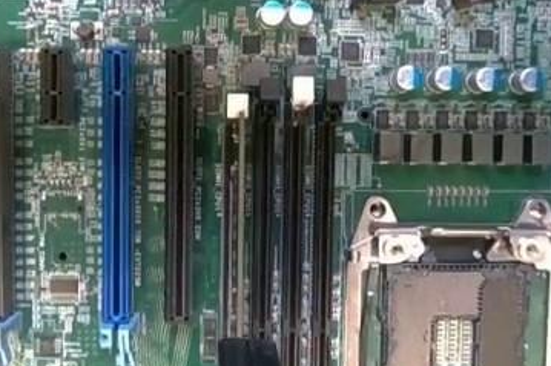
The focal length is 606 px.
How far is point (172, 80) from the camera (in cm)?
20.0
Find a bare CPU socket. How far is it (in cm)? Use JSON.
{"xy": [456, 319], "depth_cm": 20.8}
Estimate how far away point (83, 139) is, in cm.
20.5
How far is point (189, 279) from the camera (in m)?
0.204
